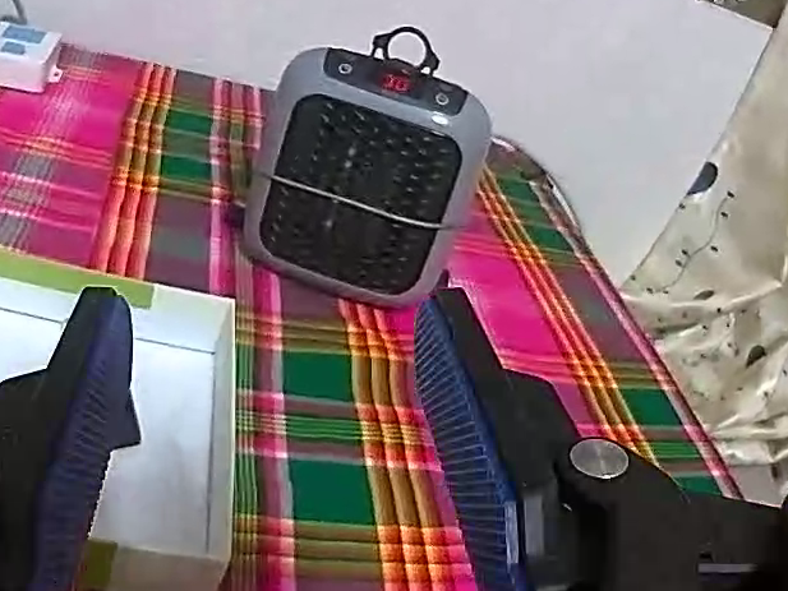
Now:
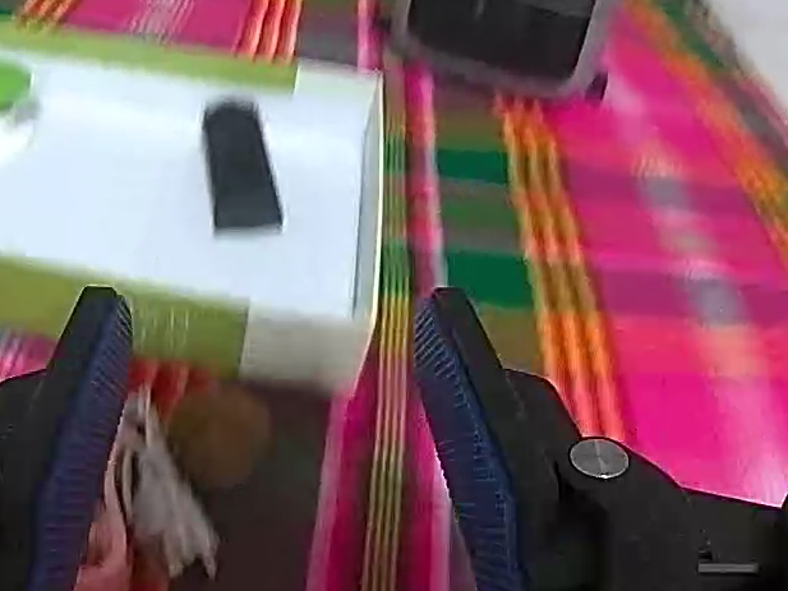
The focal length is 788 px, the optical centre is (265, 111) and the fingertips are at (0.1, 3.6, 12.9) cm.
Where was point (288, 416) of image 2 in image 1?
out of view
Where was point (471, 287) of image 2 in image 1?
[313, 505]
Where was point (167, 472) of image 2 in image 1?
out of view
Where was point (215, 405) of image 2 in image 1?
out of view
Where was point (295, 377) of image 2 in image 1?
out of view
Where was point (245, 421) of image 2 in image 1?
out of view
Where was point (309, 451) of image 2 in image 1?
out of view
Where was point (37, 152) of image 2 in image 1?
out of view
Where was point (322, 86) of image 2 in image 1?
[177, 305]
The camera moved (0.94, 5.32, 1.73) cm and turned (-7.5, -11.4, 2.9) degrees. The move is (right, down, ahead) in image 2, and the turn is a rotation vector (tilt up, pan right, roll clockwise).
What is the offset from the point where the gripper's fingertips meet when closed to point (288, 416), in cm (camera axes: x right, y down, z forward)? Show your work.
In image 1: out of view, so can't triangulate
Depth ≈ 23.3 cm
Right of the camera ≈ 0.7 cm
Down from the camera ≈ 9.5 cm
From the fingertips = (right, down, depth) − fingertips = (0.7, 9.5, 23.3) − (0.1, 3.6, 12.9) = (0.6, 5.9, 10.4) cm
Between the fingers? no
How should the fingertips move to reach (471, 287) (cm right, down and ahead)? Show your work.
In image 1: (313, 505)
Lens distortion: too large to triangulate
Depth ≈ 28.9 cm
Right of the camera ≈ 7.9 cm
Down from the camera ≈ 6.7 cm
From the fingertips = (right, down, depth) − fingertips = (7.9, 6.7, 28.9) − (0.1, 3.6, 12.9) = (7.8, 3.1, 16.0) cm
Between the fingers? no
